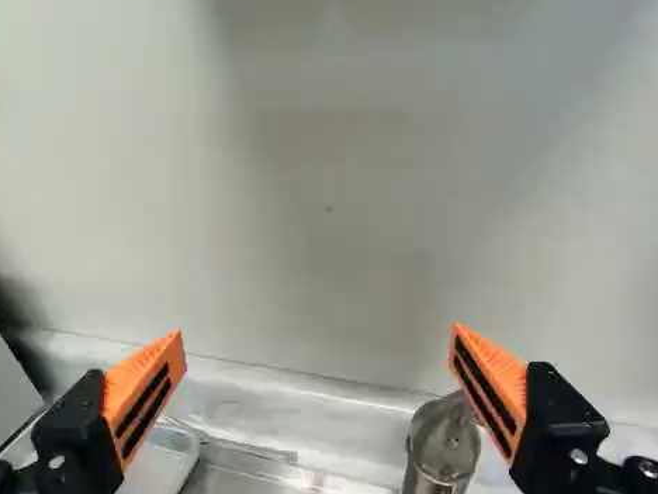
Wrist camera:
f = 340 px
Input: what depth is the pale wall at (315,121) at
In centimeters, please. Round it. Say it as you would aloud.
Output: twenty-six centimetres
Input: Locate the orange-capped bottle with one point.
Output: not in the image
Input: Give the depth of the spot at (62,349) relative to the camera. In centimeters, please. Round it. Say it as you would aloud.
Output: forty-three centimetres
